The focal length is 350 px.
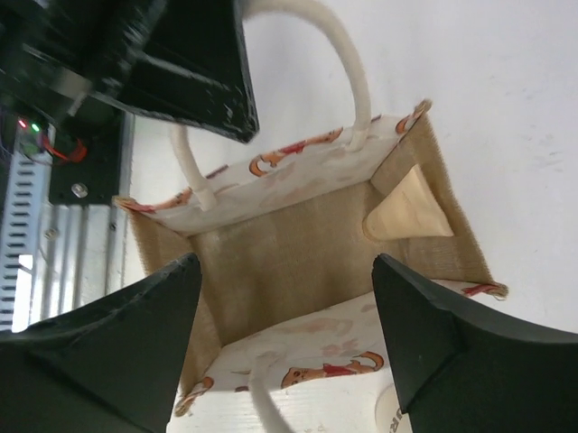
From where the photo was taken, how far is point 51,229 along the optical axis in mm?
365

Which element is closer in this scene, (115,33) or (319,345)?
(115,33)

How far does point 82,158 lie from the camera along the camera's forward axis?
0.372 m

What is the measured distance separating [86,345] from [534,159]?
468 millimetres

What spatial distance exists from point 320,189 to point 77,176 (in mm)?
257

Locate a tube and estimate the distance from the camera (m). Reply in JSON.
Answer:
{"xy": [411, 209], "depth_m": 0.261}

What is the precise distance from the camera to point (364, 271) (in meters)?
0.368

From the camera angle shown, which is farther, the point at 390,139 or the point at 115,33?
the point at 390,139

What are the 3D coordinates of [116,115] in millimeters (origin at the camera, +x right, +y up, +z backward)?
(-188, 112, -378)

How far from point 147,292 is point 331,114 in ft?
1.111

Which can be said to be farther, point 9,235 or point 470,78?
point 470,78

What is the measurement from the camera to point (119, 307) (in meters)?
0.088

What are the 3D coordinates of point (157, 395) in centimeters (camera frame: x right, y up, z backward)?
(-3.8, -5.1, -10.0)

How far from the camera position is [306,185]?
1.060 feet

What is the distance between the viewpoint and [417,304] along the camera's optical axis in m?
0.097

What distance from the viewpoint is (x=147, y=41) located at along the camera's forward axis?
0.421 feet

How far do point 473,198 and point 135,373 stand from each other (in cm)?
39.1

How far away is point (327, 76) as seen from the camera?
402 mm
